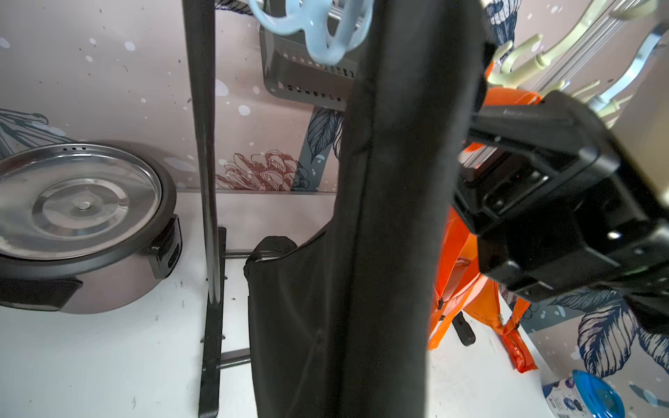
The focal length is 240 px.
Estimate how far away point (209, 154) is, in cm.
19.3
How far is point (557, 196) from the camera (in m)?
0.11
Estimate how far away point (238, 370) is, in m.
0.40
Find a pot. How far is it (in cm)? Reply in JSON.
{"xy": [91, 231], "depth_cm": 29.5}
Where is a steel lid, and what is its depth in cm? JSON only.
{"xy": [80, 193], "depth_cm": 32.3}
